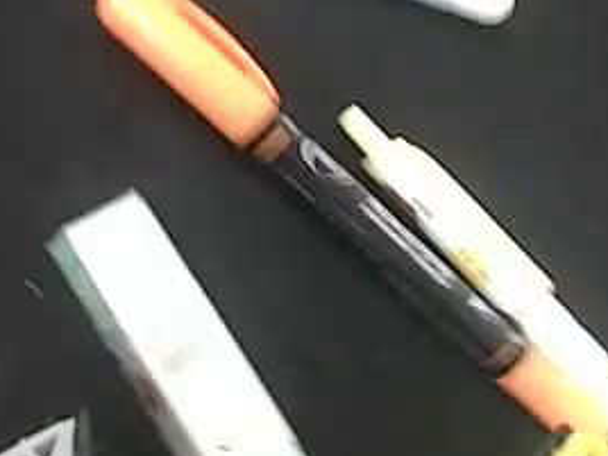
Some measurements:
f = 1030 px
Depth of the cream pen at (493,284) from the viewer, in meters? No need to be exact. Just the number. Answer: 0.23
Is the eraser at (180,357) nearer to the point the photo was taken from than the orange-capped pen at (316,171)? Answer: Yes
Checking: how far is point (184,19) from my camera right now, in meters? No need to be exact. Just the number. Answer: 0.21
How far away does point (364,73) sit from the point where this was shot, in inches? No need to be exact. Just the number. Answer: 9
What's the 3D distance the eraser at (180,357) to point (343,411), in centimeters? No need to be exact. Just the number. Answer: 4
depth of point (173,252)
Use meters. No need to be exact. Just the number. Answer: 0.19
